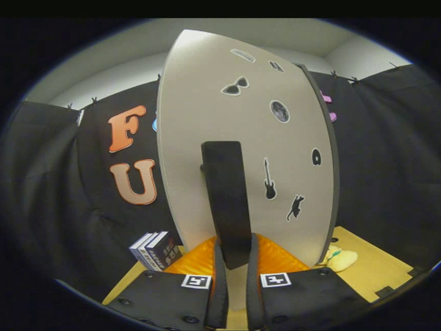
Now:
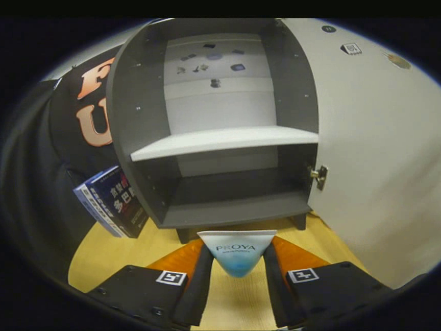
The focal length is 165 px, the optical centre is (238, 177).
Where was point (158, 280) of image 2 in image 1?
on the gripper
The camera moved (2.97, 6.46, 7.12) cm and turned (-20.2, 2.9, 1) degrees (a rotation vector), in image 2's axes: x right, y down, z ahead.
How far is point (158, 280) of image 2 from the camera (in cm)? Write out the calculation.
Match in image 1: it moves with the camera, so can't triangulate
Depth by eye ≈ 6.1 cm
